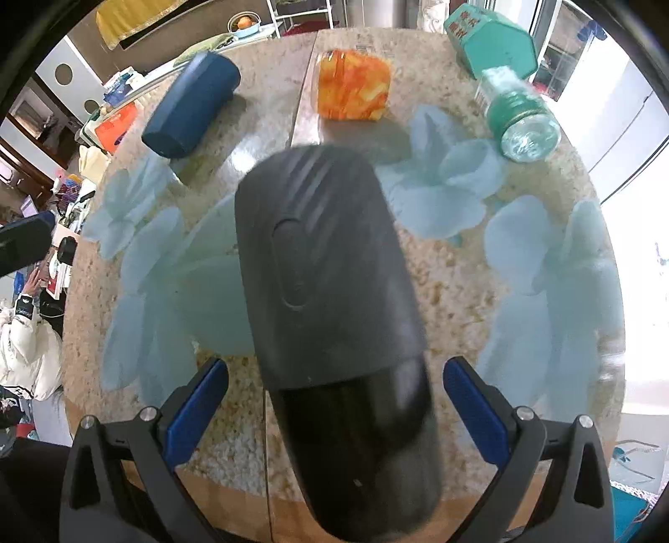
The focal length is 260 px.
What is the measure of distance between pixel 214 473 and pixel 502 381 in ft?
0.72

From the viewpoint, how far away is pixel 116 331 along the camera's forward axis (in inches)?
7.07

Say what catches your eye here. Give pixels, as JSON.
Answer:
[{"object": "black cup", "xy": [335, 313]}]

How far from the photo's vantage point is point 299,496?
0.14 m

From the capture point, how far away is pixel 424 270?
0.16 metres

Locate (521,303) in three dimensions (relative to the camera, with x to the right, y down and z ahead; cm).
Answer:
(13.1, 1.3, 14.7)

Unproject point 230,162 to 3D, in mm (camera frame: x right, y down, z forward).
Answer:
(-98, -113, 206)

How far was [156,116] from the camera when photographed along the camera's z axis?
6.56 inches

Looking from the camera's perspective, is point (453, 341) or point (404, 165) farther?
point (404, 165)

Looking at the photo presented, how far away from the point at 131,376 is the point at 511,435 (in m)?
0.27

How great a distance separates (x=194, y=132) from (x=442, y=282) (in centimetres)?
27.1

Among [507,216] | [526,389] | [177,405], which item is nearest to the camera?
[177,405]

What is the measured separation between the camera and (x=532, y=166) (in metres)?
0.17

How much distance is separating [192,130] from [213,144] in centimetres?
3.0

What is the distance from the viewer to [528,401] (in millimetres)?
129

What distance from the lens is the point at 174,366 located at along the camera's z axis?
6.53 inches

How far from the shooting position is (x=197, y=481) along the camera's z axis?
0.14 m

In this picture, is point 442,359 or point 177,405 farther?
point 442,359
